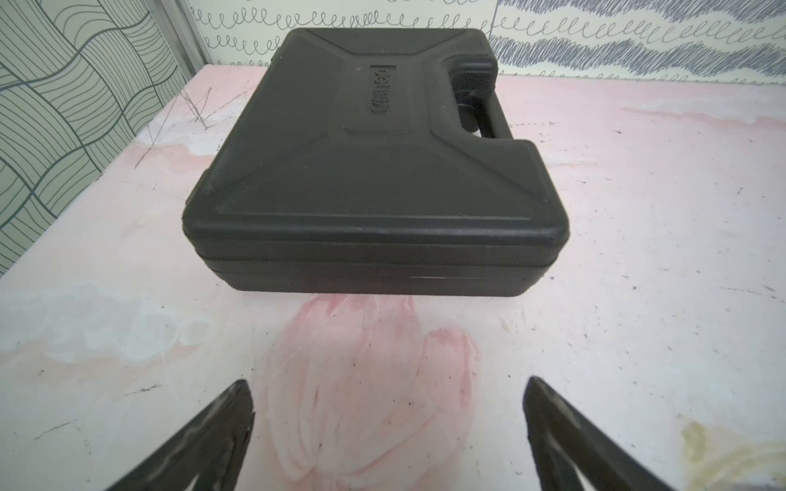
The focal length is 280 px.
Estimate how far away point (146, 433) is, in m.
0.13
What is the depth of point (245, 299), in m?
0.17
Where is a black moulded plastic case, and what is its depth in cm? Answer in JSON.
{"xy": [353, 193], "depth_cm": 13.2}
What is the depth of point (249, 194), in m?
0.13
